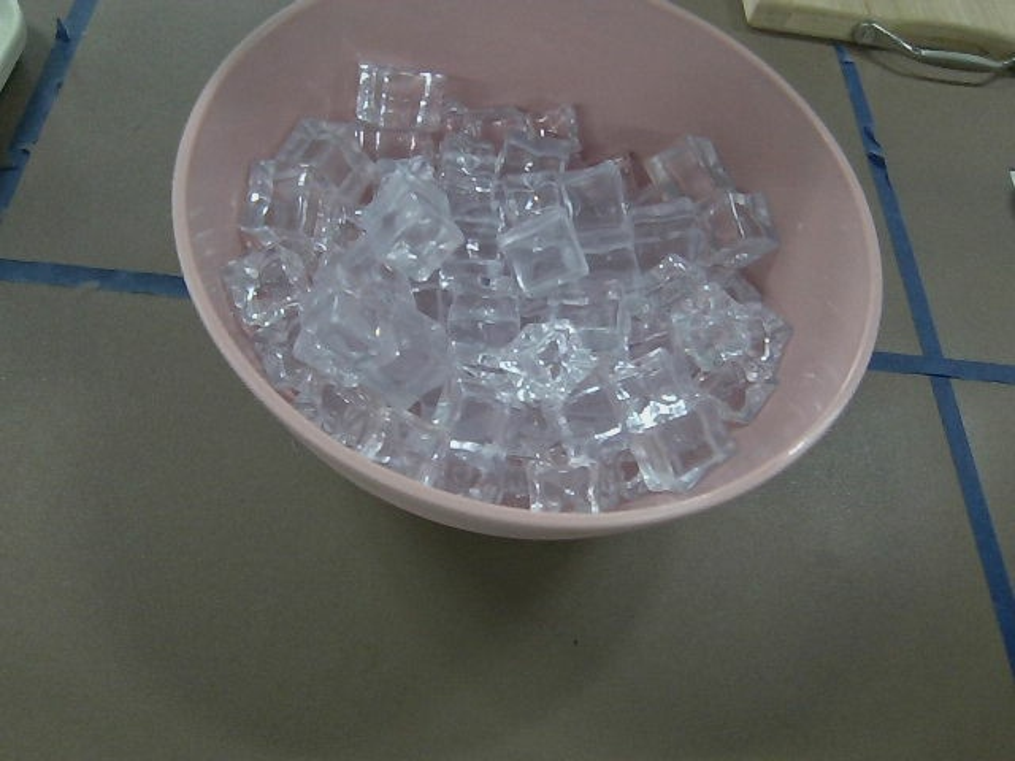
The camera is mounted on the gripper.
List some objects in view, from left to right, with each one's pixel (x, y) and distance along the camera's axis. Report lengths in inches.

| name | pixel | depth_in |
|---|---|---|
| clear plastic ice cube | [267, 286] | 8.4 |
| clear plastic ice cube | [281, 203] | 9.1 |
| clear plastic ice cube | [333, 151] | 9.7 |
| clear plastic ice cube | [389, 97] | 10.3 |
| clear plastic ice cube | [408, 221] | 9.0 |
| clear plastic ice cube | [417, 363] | 8.6 |
| clear plastic ice cube | [478, 319] | 9.0 |
| clear plastic ice cube | [519, 198] | 10.0 |
| clear plastic ice cube | [520, 152] | 10.5 |
| clear plastic ice cube | [543, 251] | 9.4 |
| clear plastic ice cube | [549, 359] | 8.8 |
| clear plastic ice cube | [571, 485] | 8.3 |
| clear plastic ice cube | [595, 195] | 10.1 |
| pink bowl | [641, 75] | 10.9 |
| clear plastic ice cube | [660, 230] | 10.3 |
| clear plastic ice cube | [674, 454] | 8.8 |
| clear plastic ice cube | [693, 165] | 10.7 |
| clear plastic ice cube | [741, 230] | 10.4 |

